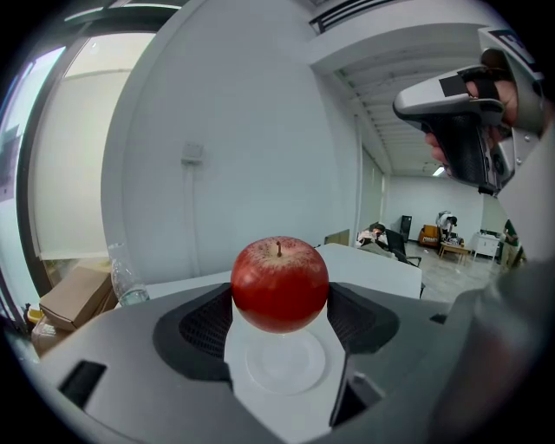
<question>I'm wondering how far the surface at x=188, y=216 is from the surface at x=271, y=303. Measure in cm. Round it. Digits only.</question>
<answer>57</answer>
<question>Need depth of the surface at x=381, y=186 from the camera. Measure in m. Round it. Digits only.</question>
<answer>3.90</answer>
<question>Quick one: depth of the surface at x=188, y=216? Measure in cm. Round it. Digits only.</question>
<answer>49</answer>
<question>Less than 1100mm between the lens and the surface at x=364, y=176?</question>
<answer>No</answer>
